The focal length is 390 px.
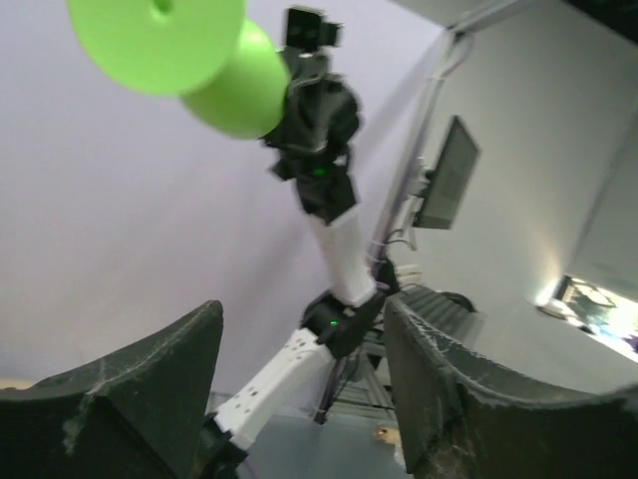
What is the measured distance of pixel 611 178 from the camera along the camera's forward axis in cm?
284.7

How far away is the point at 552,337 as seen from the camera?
9.304ft

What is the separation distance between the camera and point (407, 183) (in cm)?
83.5

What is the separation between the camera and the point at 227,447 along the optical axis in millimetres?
552

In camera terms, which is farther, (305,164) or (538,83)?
(538,83)

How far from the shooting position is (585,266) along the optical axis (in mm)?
2878

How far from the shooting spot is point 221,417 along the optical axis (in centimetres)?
58.0

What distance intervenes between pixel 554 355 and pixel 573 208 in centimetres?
109.4

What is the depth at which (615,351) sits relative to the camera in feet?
8.060

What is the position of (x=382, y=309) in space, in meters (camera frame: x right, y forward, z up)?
(0.099, 0.659, -0.113)

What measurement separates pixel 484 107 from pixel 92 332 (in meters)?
2.465

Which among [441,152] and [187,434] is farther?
[441,152]

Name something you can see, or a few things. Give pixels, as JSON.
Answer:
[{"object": "green glass", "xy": [164, 41]}]

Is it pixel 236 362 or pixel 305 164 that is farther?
pixel 236 362

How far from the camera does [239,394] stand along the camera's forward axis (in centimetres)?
59.6

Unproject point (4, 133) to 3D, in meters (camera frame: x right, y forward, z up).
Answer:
(-0.564, 0.676, 0.193)

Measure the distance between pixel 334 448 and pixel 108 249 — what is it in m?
0.634

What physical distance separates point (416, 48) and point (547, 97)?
7.380 feet
